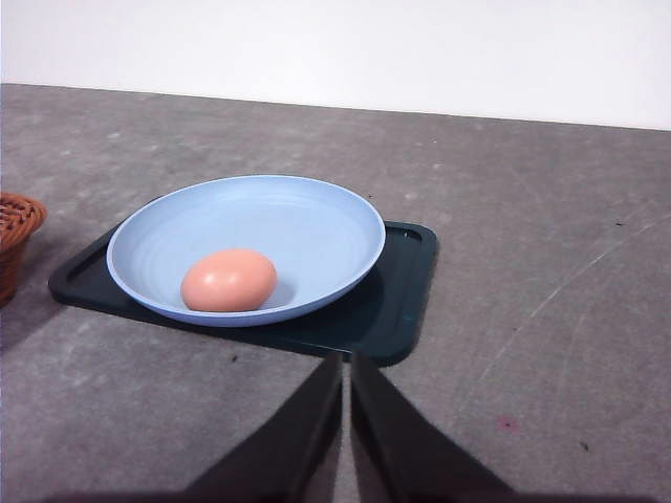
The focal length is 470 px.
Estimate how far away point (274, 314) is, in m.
0.276
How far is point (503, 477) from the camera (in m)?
0.223
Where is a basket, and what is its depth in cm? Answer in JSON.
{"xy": [22, 214], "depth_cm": 31.9}
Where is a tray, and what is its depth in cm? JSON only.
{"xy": [375, 319], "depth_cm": 31.1}
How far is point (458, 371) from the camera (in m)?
0.279
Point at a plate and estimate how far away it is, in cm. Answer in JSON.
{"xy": [320, 233], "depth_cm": 39.1}
